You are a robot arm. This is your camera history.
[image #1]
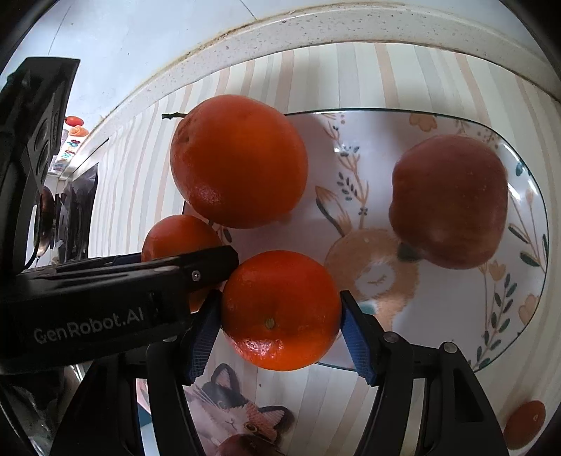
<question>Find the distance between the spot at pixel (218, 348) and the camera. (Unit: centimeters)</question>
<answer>Around 18.2 cm.</answer>
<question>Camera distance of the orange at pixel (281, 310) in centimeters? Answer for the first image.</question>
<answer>Depth: 8.8 cm.</answer>
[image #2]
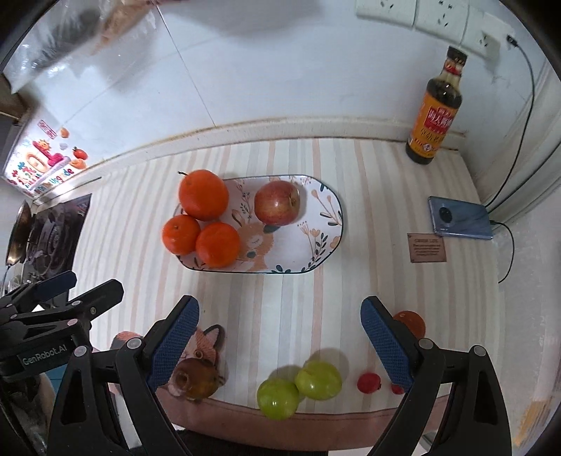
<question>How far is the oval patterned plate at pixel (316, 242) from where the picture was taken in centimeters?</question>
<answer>The camera is 31.6 cm from the oval patterned plate at pixel (316, 242).</answer>
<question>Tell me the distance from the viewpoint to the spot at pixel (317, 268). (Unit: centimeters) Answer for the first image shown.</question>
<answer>It's about 9.9 cm away.</answer>
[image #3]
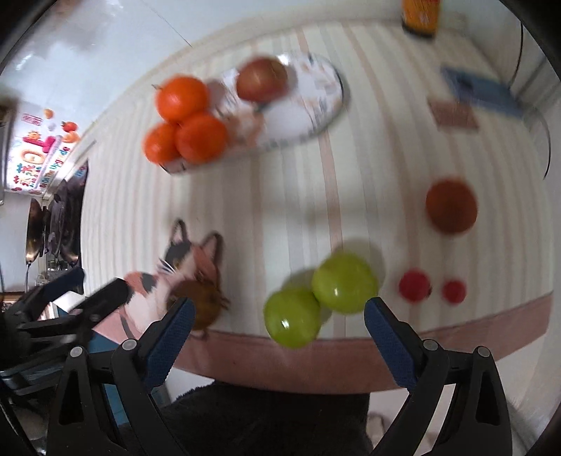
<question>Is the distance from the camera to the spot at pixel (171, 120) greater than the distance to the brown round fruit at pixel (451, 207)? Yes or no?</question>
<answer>Yes</answer>
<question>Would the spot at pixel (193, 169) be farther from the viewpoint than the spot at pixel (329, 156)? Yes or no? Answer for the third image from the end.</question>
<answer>No</answer>
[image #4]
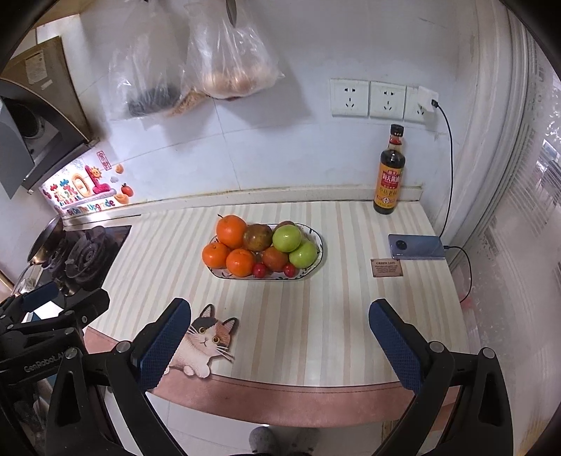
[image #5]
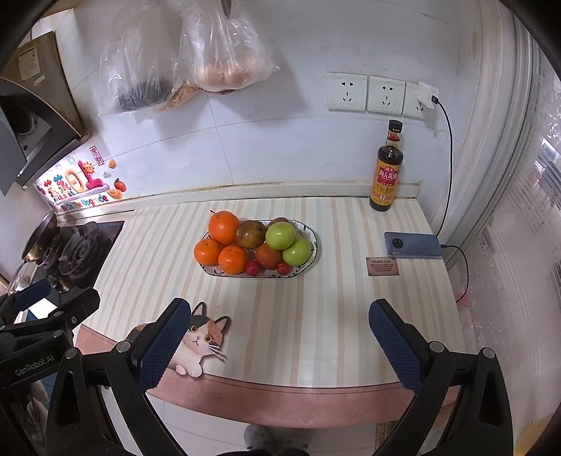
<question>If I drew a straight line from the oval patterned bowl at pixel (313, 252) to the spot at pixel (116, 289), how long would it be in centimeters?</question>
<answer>Approximately 55.2 cm.</answer>
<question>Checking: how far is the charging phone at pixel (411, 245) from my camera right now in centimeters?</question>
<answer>Approximately 46.1 cm.</answer>
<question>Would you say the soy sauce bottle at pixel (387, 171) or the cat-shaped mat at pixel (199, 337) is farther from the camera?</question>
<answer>The soy sauce bottle is further.</answer>
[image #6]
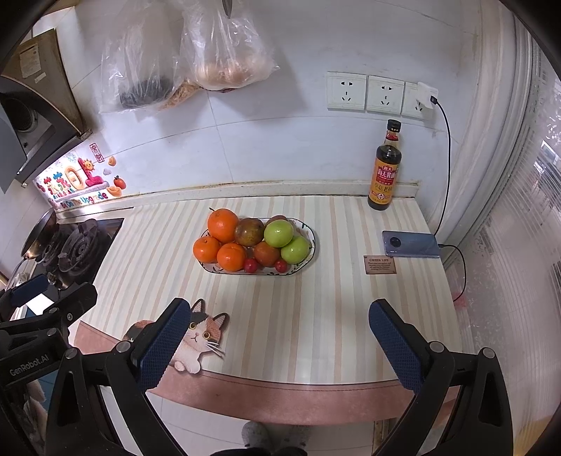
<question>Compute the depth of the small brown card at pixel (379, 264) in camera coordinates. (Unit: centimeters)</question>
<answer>45.3 cm, roughly.</answer>
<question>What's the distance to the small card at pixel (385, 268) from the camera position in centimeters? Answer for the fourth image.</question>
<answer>45.1 cm or so.</answer>
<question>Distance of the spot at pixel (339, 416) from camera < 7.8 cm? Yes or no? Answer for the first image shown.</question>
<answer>No</answer>
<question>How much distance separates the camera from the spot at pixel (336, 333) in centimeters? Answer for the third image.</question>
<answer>It's 21.2 cm away.</answer>
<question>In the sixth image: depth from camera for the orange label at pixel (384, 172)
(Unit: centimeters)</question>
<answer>The orange label at pixel (384, 172) sits about 45.9 cm away.</answer>
